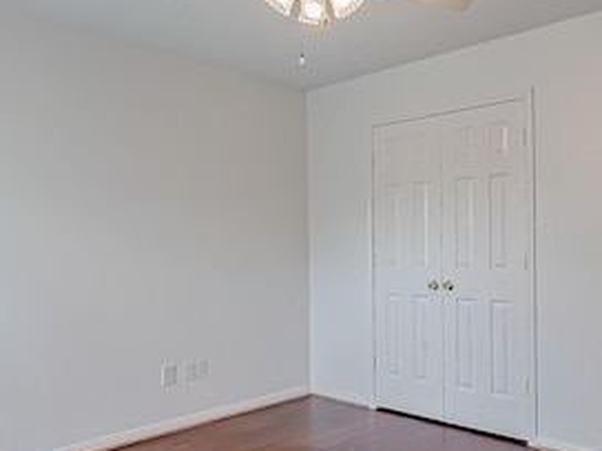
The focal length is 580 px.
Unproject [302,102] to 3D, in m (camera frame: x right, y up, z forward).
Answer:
(0.06, 0.96, 4.71)

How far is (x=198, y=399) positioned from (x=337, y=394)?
1055mm

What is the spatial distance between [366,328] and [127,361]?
1598mm

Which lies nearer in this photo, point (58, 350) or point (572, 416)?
point (572, 416)

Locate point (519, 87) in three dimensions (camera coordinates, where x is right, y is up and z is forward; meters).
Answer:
(1.31, 0.82, 3.29)

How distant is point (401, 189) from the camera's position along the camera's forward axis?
13.2 feet

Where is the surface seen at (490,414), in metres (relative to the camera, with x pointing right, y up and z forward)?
(1.19, -1.18, 3.41)

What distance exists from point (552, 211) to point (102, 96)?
106 inches

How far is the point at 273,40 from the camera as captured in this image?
3614 millimetres

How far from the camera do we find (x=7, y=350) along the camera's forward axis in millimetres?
3342

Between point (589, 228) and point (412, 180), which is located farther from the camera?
point (412, 180)

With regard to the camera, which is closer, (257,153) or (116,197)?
(116,197)

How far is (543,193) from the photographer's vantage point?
10.4 ft

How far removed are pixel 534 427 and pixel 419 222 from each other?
1511 mm

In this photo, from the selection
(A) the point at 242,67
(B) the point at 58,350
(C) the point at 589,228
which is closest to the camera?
(C) the point at 589,228

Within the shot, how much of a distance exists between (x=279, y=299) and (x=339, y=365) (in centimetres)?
68

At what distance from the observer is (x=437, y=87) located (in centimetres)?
377

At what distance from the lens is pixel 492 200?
3.45 m

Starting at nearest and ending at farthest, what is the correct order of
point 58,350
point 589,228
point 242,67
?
point 589,228, point 58,350, point 242,67

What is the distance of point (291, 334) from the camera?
4.55m

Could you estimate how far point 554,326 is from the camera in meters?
3.08

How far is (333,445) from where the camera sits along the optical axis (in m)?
3.41

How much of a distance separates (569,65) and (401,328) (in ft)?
6.68
